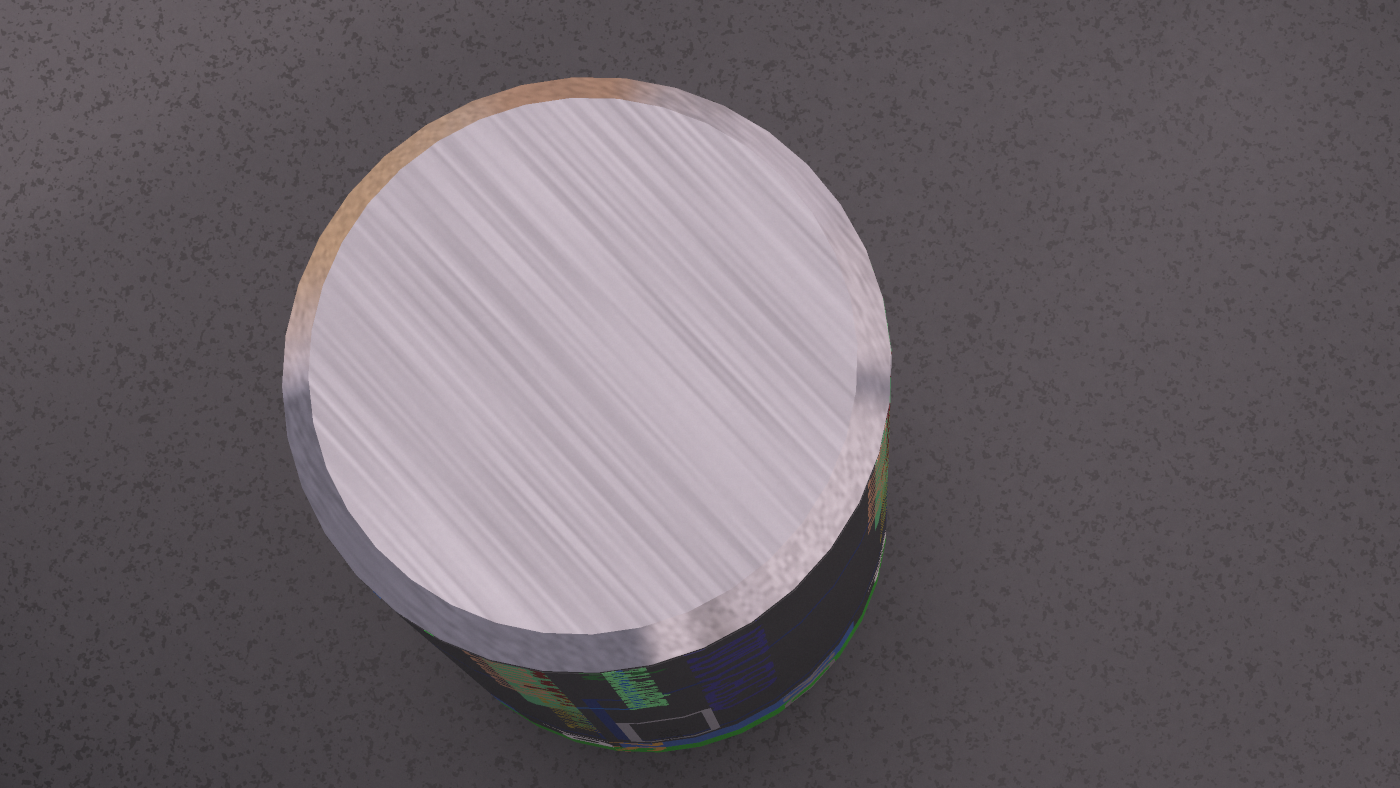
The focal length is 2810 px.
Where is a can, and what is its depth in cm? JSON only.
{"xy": [601, 408], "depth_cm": 33.5}
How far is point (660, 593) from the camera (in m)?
0.330
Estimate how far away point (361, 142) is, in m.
0.460
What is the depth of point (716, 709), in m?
0.392
